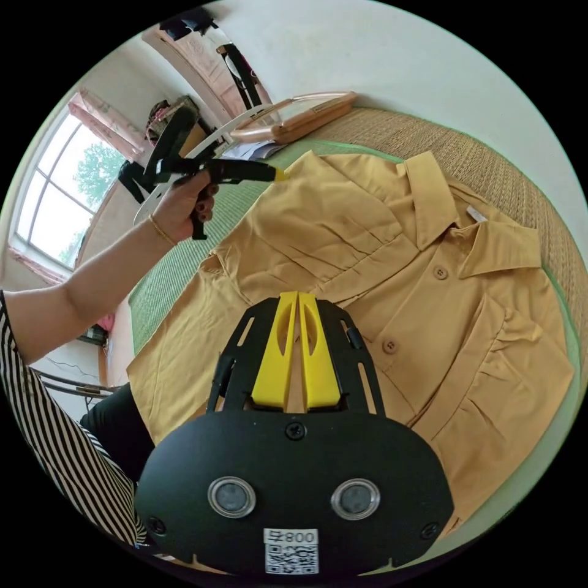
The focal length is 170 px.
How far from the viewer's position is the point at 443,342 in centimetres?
14.1

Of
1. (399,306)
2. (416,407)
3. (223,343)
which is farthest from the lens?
(223,343)

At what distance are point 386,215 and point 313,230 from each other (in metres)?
0.112

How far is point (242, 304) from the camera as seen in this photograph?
253 millimetres

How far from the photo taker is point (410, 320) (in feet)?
0.551

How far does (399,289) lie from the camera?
0.605ft

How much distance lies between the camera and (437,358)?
5.45 inches

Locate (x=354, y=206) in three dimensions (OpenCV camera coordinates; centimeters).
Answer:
(8.9, -14.0, 23.2)

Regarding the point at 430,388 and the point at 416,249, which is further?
the point at 416,249

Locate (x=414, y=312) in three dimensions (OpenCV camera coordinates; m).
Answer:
(0.135, 0.016, 0.169)

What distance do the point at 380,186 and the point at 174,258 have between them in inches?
20.30

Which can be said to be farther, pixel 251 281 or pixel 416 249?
pixel 251 281

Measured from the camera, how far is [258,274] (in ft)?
0.834

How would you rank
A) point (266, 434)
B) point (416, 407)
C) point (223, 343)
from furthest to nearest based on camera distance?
point (223, 343) > point (416, 407) > point (266, 434)

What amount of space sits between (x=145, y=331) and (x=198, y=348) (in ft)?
0.821

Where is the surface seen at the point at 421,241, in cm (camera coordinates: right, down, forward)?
(16.9, -7.7, 18.6)

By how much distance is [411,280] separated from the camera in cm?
18.2

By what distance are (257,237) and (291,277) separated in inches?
4.38

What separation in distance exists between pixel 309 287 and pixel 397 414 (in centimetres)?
18.0

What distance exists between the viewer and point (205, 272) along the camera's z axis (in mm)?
315

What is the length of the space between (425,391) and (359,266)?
0.165 m

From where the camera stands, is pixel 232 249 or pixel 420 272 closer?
pixel 420 272

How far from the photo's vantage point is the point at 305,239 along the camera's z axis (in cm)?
24.3
